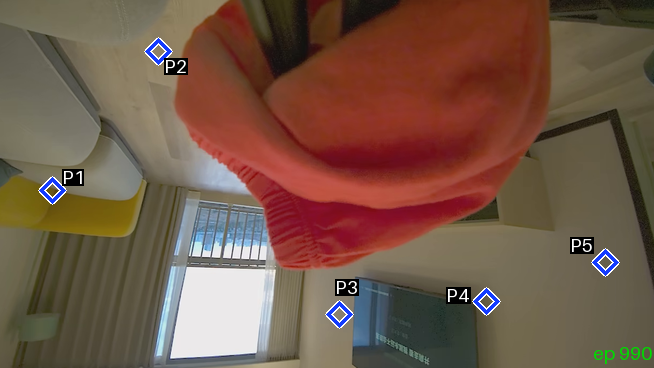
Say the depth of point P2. Around 0.95 m
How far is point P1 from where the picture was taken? Around 2.07 m
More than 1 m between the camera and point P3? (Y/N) Y
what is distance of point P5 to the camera Around 1.03 m
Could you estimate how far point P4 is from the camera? Around 1.43 m
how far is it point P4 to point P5 Around 0.58 m
